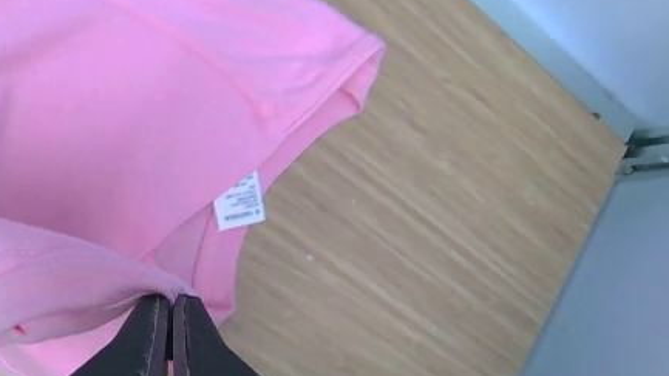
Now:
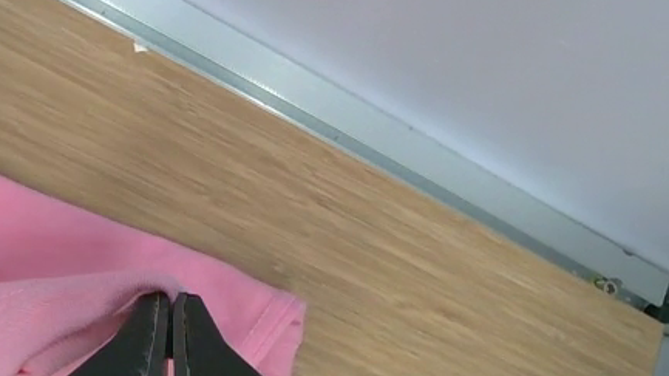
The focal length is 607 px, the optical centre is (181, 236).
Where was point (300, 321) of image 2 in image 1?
[377, 58]
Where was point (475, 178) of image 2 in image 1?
[509, 10]
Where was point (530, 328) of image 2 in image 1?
[532, 123]
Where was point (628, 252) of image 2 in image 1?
[608, 95]
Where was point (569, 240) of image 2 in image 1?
[569, 74]
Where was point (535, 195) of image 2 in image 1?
[550, 34]
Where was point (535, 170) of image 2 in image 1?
[555, 8]
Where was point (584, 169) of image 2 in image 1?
[593, 3]
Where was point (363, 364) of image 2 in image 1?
[413, 114]
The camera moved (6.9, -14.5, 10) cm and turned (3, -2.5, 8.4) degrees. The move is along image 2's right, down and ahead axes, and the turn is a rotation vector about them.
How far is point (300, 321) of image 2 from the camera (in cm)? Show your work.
In image 1: (377, 58)
Lens distortion: small
With the camera's turn undone = (377, 58) rotated by (-3, 2.5, -8.4) degrees = (377, 61)
Parallax in y = 61 - 321 = -260 px
Pixels from centre = 61 - 236 = -175 px
Depth = (focal length · move down - pixels from centre · move ahead) / parallax = (607 · (-14.5) - (-175) · 10) / (-260) = (-8801.5 - (-1750)) / (-260) = -7051.5 / (-260) = 27.1 cm
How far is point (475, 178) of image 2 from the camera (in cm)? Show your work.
In image 1: (509, 10)
Lens distortion: small
With the camera's turn undone = (509, 10) rotated by (-3, 2.5, -8.4) degrees = (502, -7)
Parallax in y = -7 - 178 = -185 px
Pixels from centre = -7 - 236 = -243 px
Depth = (focal length · move down - pixels from centre · move ahead) / parallax = (607 · (-14.5) - (-243) · 10) / (-185) = (-8801.5 - (-2430)) / (-185) = -6371.5 / (-185) = 34.4 cm
